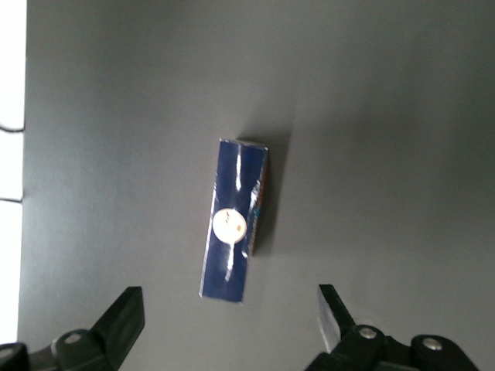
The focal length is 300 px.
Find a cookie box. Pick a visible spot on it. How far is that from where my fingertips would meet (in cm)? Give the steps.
Where the fingertips would meet: at (227, 285), depth ≈ 16.3 cm
Cookie box: at (233, 220), depth ≈ 26.6 cm
Ahead = object depth - fingertip depth = 26.6 - 16.3 = 10.3 cm
Right of the fingertips ≈ -0.2 cm
Down from the fingertips ≈ -2.5 cm
Distance = √(ahead² + right² + down²) = √(10.3² + (-0.2)² + (-2.5)²) = 10.6 cm
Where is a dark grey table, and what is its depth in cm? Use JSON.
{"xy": [387, 116], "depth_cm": 36.0}
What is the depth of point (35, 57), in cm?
38.6
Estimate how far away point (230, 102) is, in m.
0.373
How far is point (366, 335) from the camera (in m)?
0.100
